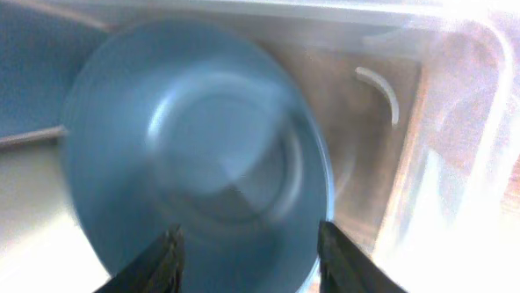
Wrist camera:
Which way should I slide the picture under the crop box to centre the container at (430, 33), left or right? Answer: left
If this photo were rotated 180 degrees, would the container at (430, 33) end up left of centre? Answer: yes
